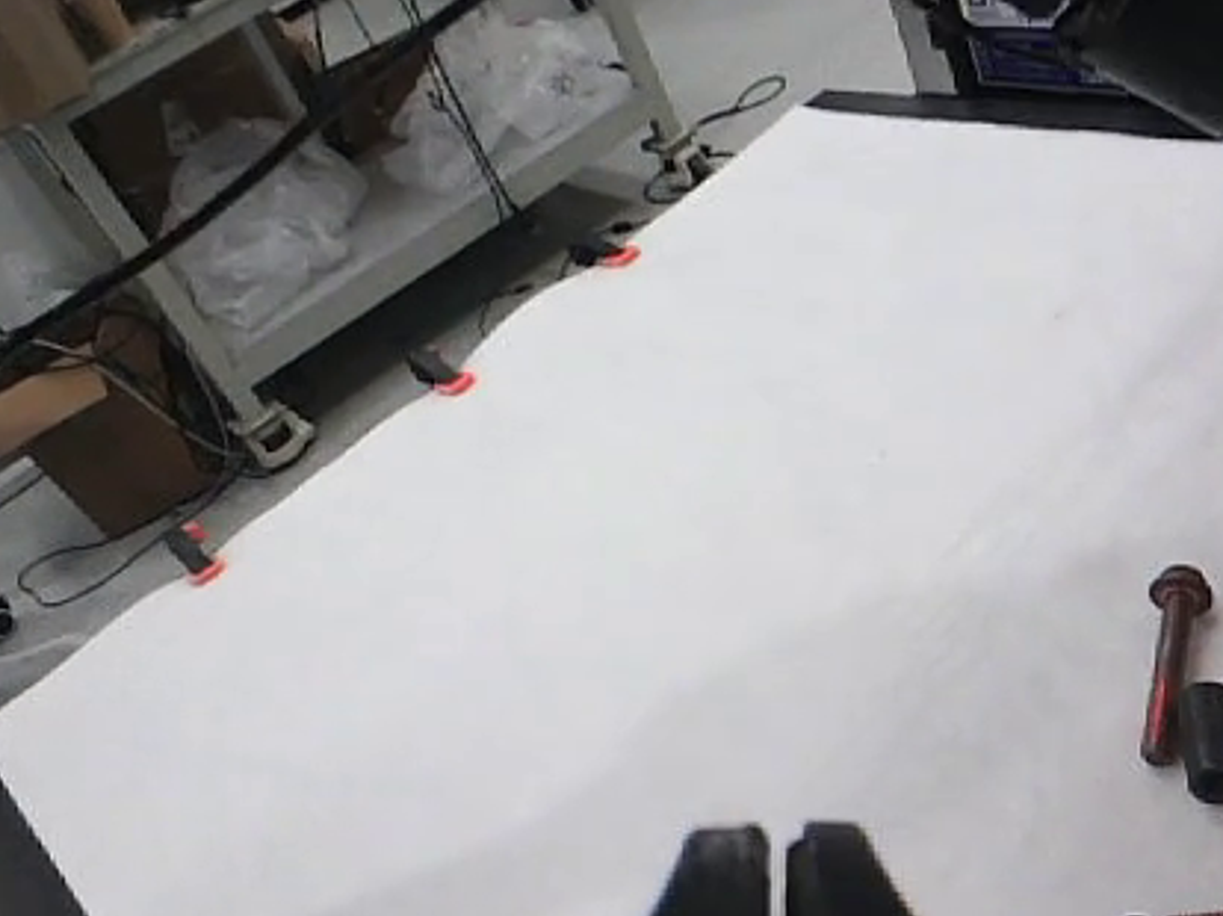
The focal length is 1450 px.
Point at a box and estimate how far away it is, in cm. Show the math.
Location: (87, 432)
Edges: (56, 362), (147, 525)
Span in pixels = √((147 - 56)² + (525 - 362)²) = 187 px
Real span ≈ 27.8 cm
Depth = focal length × real span / span in pixels = 1450 × 27.8 / 187 = 215.6 cm
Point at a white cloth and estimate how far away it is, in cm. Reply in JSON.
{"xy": [796, 518], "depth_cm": 59.4}
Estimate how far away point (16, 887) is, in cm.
58.7
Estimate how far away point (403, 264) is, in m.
2.41
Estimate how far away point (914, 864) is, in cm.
44.0
